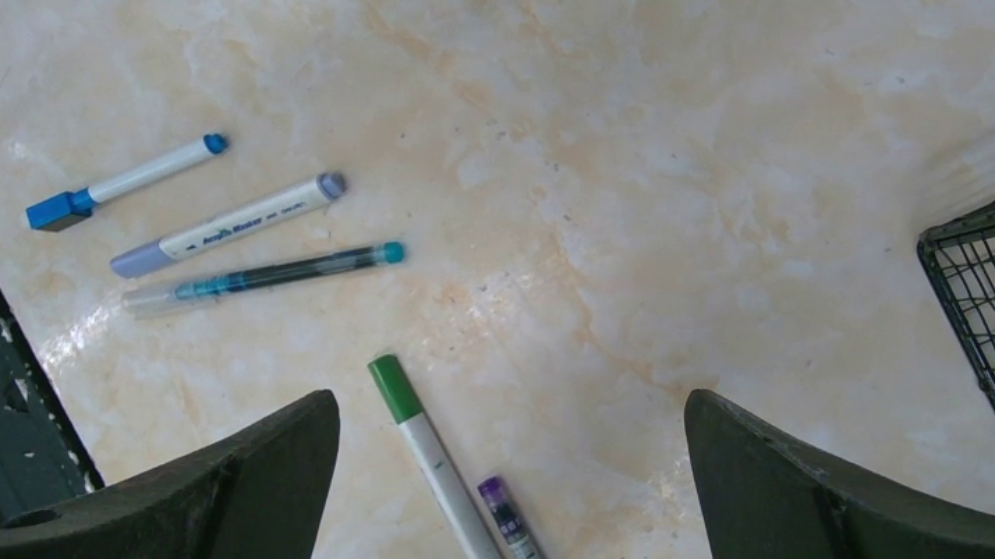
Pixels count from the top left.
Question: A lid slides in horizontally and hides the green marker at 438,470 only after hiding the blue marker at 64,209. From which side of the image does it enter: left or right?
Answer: left

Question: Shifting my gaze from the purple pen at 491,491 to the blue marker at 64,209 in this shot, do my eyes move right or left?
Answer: left

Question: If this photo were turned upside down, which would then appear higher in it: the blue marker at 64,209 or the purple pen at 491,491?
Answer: the purple pen

